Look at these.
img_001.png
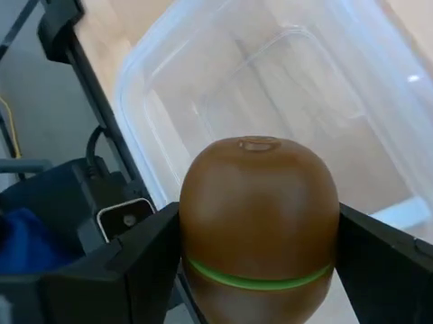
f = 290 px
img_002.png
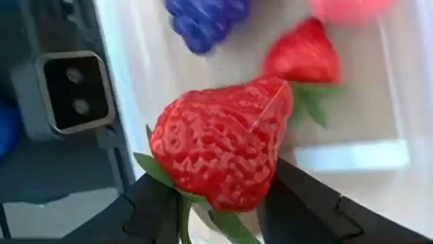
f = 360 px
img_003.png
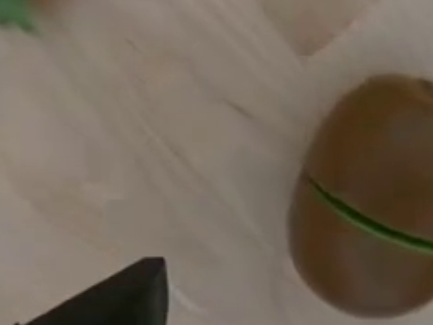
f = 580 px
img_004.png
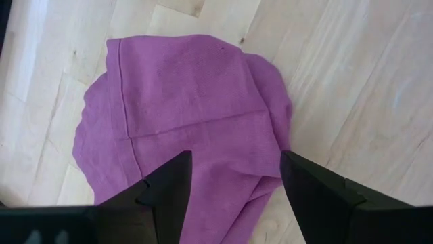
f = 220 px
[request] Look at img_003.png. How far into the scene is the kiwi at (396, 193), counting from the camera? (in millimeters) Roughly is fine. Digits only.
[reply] 150
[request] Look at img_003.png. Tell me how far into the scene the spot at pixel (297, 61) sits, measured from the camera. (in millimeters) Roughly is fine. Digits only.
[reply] 181
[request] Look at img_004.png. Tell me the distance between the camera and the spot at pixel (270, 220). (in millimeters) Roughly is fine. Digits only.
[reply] 179
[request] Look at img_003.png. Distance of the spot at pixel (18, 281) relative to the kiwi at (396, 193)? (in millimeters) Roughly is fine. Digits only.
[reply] 133
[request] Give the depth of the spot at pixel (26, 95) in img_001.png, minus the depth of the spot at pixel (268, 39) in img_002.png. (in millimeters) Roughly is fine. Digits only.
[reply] 1606
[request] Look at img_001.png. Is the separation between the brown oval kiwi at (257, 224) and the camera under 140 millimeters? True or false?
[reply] true
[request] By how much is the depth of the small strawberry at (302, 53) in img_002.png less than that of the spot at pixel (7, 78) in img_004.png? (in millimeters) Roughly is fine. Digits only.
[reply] 145
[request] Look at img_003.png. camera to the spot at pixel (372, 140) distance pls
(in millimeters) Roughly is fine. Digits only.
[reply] 151
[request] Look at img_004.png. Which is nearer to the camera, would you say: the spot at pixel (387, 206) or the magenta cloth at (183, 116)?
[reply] spot at pixel (387, 206)
